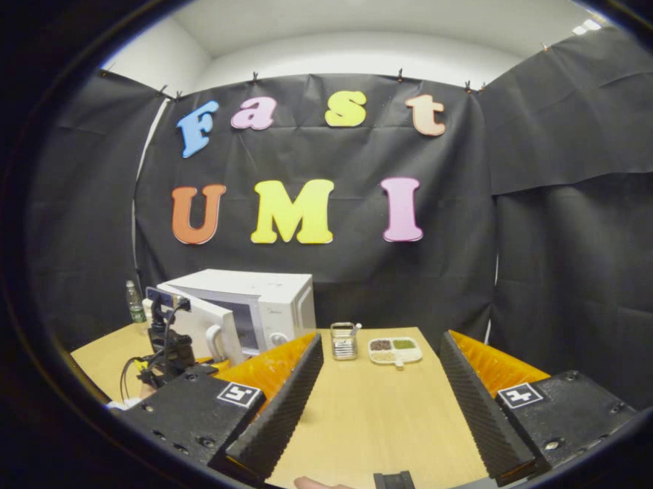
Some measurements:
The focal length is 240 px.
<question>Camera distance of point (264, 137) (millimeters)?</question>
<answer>About 1013 millimeters from the camera.</answer>
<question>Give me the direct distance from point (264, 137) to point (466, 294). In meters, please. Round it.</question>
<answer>Straight line: 1.25 meters.</answer>
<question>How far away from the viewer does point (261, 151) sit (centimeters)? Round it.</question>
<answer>It's roughly 102 centimeters from the lens.</answer>
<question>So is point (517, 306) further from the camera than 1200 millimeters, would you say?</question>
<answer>no</answer>
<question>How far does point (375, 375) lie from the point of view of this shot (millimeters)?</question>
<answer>Point (375, 375) sits about 541 millimeters away.</answer>
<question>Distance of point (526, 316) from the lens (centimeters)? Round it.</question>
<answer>Depth: 63 centimeters.</answer>
